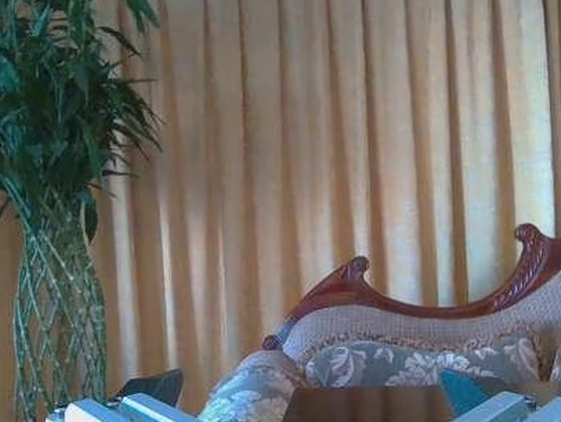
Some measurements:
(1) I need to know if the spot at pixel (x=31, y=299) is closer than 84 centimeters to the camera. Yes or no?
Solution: No.
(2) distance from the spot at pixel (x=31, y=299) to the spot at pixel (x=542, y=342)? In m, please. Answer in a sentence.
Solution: The 3D distance between the spot at pixel (x=31, y=299) and the spot at pixel (x=542, y=342) comes to 1.618 meters.
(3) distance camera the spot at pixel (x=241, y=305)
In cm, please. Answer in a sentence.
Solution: From where the picture was taken, the spot at pixel (x=241, y=305) is about 243.1 centimeters away.
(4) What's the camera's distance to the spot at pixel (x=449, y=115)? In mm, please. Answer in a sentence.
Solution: Looking through the camera, the spot at pixel (x=449, y=115) is about 2325 millimeters away.
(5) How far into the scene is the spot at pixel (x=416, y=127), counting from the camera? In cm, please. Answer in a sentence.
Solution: The range from the camera to the spot at pixel (x=416, y=127) is 234.1 centimeters.
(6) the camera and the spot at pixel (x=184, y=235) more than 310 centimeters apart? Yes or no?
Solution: No.
